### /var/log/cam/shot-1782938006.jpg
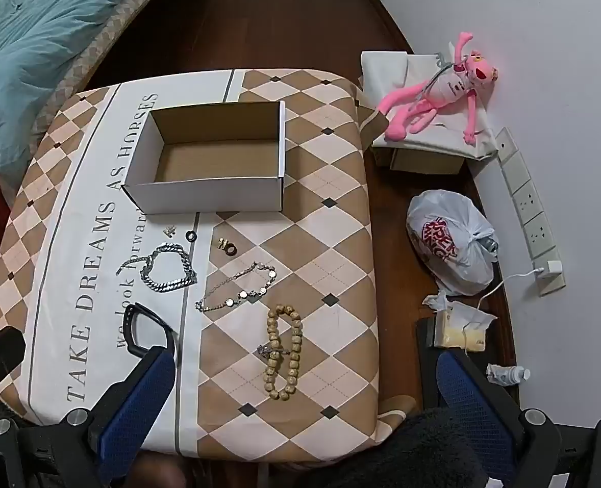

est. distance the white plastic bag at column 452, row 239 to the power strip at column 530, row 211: 22.5cm
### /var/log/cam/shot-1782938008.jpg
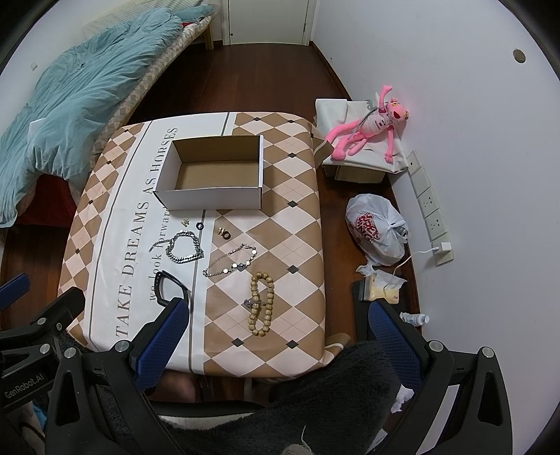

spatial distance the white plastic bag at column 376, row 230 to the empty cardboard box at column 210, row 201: 55.4cm
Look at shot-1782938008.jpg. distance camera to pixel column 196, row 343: 29.1cm
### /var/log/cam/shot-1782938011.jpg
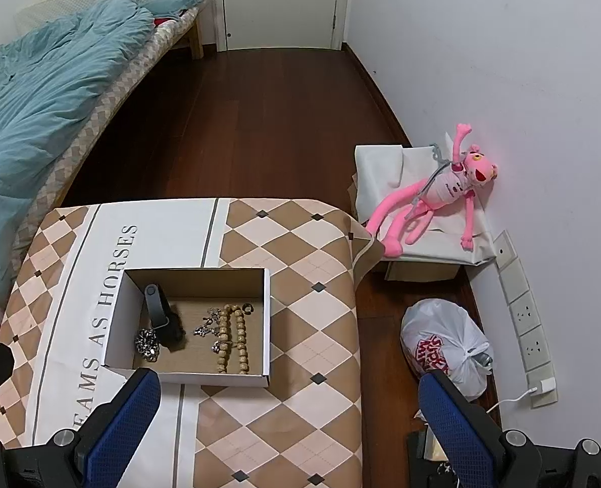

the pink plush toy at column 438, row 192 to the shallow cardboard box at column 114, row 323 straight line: 79.9cm
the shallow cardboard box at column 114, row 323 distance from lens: 29.3cm
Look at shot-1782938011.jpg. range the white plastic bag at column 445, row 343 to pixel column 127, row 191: 120.5cm
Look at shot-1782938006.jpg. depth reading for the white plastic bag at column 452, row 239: 66.0cm
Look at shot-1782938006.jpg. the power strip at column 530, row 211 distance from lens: 61.3cm
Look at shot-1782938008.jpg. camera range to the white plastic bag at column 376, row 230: 67.4cm
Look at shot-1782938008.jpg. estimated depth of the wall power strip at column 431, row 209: 62.5cm
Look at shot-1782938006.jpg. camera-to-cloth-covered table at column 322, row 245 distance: 35.8cm
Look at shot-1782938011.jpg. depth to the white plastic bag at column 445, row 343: 64.4cm
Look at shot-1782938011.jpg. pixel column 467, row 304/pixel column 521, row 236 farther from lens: Pixel column 467, row 304
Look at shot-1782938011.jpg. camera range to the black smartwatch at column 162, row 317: 31.7cm
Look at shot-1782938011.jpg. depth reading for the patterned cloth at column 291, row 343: 35.9cm
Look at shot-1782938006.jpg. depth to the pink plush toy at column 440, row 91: 75.9cm
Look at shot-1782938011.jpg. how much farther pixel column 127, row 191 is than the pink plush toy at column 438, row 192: 30.5cm
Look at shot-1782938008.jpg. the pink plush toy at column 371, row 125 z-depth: 75.0cm
